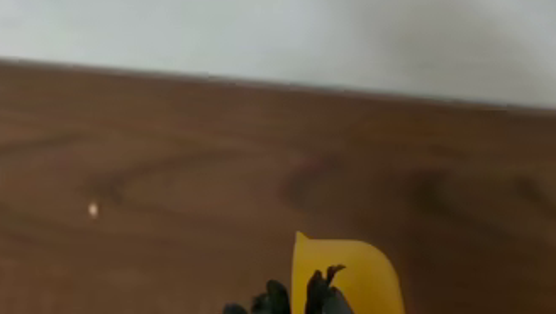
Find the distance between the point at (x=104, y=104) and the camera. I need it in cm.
43.1 centimeters.
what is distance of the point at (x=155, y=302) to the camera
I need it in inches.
13.9 inches.
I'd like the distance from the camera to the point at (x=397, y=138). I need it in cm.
41.6 centimeters.
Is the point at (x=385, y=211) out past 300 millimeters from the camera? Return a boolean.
True
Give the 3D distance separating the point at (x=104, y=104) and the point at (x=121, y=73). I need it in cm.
3.2 centimeters.
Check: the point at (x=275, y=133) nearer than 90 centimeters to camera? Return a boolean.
True
